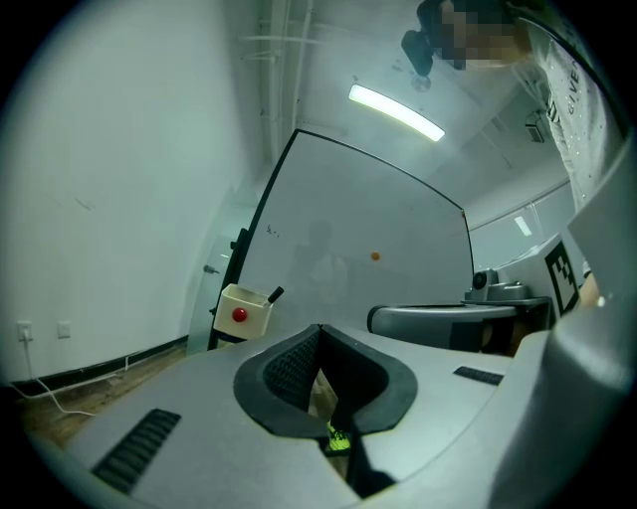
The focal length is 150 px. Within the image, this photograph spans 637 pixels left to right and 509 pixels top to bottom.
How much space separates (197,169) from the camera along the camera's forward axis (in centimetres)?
110.8

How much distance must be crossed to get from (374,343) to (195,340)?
249.3 centimetres

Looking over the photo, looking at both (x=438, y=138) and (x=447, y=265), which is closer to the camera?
(x=447, y=265)

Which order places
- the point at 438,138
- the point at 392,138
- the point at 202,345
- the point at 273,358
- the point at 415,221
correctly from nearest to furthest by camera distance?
the point at 273,358 < the point at 415,221 < the point at 438,138 < the point at 202,345 < the point at 392,138

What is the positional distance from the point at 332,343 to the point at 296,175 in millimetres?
574

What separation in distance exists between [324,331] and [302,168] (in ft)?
1.96

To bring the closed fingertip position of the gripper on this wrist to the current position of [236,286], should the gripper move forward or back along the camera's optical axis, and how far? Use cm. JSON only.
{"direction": "forward", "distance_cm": 24.7}

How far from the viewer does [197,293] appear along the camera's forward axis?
1.68 meters

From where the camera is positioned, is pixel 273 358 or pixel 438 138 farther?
pixel 438 138

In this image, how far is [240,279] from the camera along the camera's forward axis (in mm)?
408

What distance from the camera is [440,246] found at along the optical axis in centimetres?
65.6

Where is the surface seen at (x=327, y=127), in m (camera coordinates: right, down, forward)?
(0.160, -1.960, 1.916)

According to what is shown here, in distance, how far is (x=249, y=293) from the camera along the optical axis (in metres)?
0.36

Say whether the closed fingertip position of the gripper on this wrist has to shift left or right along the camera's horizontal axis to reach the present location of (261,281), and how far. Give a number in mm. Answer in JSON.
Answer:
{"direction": "left", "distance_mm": 173}

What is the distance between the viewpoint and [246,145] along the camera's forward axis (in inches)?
67.98

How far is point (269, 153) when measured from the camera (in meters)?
2.33

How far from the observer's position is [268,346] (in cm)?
7.6

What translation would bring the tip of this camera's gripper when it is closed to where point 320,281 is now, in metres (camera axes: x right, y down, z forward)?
(0.003, 0.034, 0.355)

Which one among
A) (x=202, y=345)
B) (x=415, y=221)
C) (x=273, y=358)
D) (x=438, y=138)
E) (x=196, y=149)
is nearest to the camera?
(x=273, y=358)

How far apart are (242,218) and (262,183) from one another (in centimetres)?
77.5

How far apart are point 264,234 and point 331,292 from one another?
11.11 inches

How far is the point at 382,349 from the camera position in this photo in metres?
0.07

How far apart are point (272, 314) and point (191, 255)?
166.6 cm

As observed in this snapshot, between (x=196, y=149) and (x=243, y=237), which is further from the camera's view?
(x=196, y=149)

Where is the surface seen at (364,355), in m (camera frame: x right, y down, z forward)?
(0.024, 0.052, 0.066)

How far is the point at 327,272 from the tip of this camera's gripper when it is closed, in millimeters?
368

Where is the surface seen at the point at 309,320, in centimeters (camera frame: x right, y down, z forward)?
(-2.6, 20.0, 42.9)
